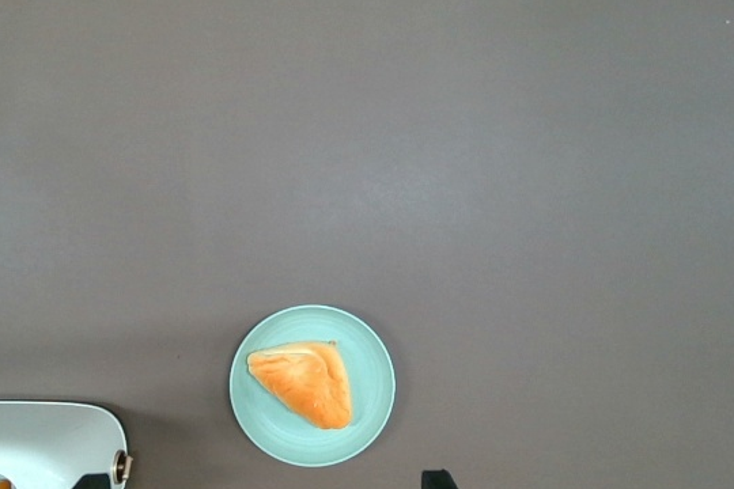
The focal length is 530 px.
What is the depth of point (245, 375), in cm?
64.6
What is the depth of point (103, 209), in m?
0.645
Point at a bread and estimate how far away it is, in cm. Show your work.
Location: (303, 372)
Edge pixels: (268, 391), (348, 382)
Apparent size = sqrt((348 - 268)^2 + (391 - 382)^2) = 81 px
Physical size: about 9.6 cm
Depth = focal length * physical size / apparent size = 530 * 9.6 / 81 = 62.8 cm
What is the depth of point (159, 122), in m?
0.637
